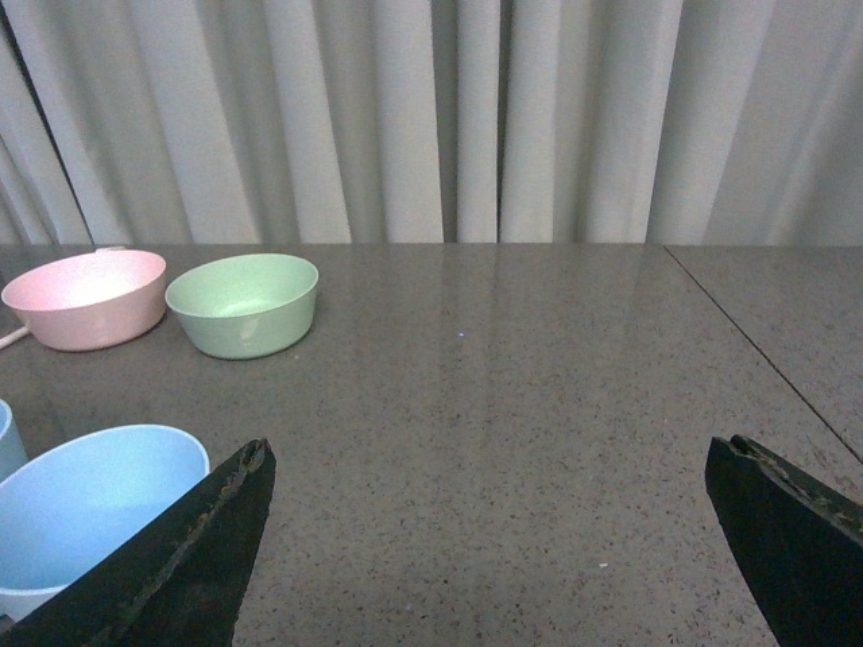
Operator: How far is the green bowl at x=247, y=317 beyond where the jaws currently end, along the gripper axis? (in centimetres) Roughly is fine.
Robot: About 26 cm along the axis.
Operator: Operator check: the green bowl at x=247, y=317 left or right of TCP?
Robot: Left, judging by the image.
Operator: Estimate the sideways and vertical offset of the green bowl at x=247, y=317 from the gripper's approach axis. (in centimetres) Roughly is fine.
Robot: Shift 14 cm to the left and 11 cm down.
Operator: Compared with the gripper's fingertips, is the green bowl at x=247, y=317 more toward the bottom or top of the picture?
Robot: The green bowl at x=247, y=317 is nearer the top of the picture than the gripper's fingertips.
